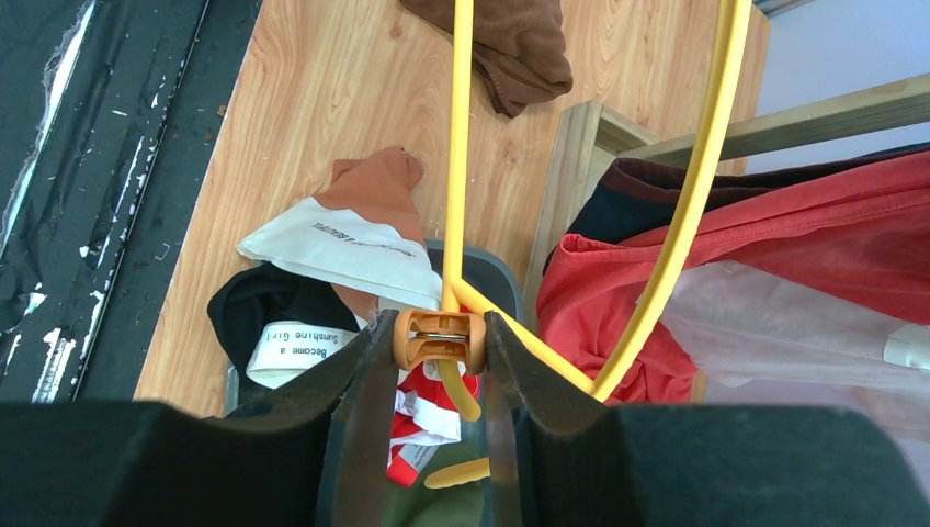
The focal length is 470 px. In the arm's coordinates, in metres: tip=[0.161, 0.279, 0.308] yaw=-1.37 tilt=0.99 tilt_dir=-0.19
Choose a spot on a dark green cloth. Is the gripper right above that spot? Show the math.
Dark green cloth: pixel (421, 507)
Where the gripper would land: (441, 322)
Gap right in the picture ≈ 0.109 m, after correcting for the viewing angle (in raw pixels, the point is left of the landing spot)
Gap up in the picture ≈ -0.195 m
Picture right, in the arm's axes = (cos(yaw), sin(yaw)) = (cos(-1.37), sin(-1.37)) = (0.199, -0.980)
Picture up, in the arm's axes = (-sin(yaw), cos(yaw)) = (0.980, 0.199)
Move = gap right · picture right + gap up · picture up = 0.109 · (0.199, -0.980) + (-0.195) · (0.980, 0.199) = (-0.169, -0.146) m
Target = tip + move = (0.161, 0.279) + (-0.169, -0.146) = (-0.008, 0.133) m
Length of the move = √((-0.169)² + (-0.146)²) = 0.223 m
Lined up (within 0.02 m)? 0.223 ≥ 0.02, so no
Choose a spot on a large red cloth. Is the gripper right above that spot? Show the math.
Large red cloth: pixel (831, 233)
Where the gripper would land: (441, 322)
Gap right in the picture ≈ 0.254 m
Gap up in the picture ≈ 0.037 m
Picture right, in the arm's axes = (cos(yaw), sin(yaw)) = (cos(-1.37), sin(-1.37)) = (0.199, -0.980)
Picture up, in the arm's axes = (-sin(yaw), cos(yaw)) = (0.980, 0.199)
Move = gap right · picture right + gap up · picture up = 0.254 · (0.199, -0.980) + 0.037 · (0.980, 0.199) = (0.087, -0.242) m
Target = tip + move = (0.161, 0.279) + (0.087, -0.242) = (0.248, 0.037) m
Length of the move = √(0.087² + (-0.242)²) = 0.257 m
Lined up (within 0.02 m)? 0.257 ≥ 0.02, so no
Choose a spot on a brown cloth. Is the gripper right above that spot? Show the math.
Brown cloth: pixel (521, 63)
Where the gripper would land: (441, 322)
Gap right in the picture ≈ 0.227 m
Gap up in the picture ≈ 0.228 m
Picture right, in the arm's axes = (cos(yaw), sin(yaw)) = (cos(-1.37), sin(-1.37)) = (0.199, -0.980)
Picture up, in the arm's axes = (-sin(yaw), cos(yaw)) = (0.980, 0.199)
Move = gap right · picture right + gap up · picture up = 0.227 · (0.199, -0.980) + 0.228 · (0.980, 0.199) = (0.269, -0.177) m
Target = tip + move = (0.161, 0.279) + (0.269, -0.177) = (0.430, 0.102) m
Length of the move = √(0.269² + (-0.177)²) = 0.322 m
Lined up (within 0.02 m)? 0.322 ≥ 0.02, so no
